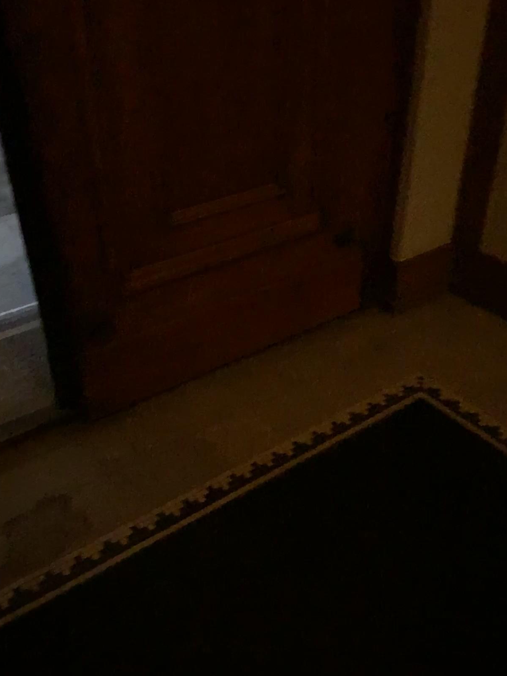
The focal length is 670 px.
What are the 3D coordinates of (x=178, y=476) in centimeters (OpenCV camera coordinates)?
(-22, 41, 197)

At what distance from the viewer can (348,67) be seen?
2.11 metres

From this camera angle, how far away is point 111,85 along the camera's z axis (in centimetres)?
169

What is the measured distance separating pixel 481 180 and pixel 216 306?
3.76 feet

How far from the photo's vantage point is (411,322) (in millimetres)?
2636

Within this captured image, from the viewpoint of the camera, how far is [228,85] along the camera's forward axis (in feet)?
6.26

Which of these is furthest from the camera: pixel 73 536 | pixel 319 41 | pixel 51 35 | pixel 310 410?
pixel 310 410

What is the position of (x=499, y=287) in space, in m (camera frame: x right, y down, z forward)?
(0.98, -0.20, 2.66)

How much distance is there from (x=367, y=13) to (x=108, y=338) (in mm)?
1289

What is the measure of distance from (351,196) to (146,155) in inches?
33.3

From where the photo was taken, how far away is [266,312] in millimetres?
2407

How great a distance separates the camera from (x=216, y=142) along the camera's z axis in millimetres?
1973

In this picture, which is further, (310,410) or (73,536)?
(310,410)

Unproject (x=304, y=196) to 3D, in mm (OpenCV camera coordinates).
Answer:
(172, -481, 2259)

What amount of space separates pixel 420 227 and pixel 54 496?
165 centimetres

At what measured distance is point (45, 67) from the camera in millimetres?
1576

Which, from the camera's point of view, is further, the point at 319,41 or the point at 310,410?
the point at 310,410

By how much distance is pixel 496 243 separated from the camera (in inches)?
103

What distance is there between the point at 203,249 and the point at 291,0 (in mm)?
770

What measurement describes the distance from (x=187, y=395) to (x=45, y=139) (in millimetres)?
972

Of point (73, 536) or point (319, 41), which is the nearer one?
point (73, 536)

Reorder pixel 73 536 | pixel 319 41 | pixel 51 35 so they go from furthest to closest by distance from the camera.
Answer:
pixel 319 41, pixel 73 536, pixel 51 35

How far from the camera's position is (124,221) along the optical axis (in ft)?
6.25
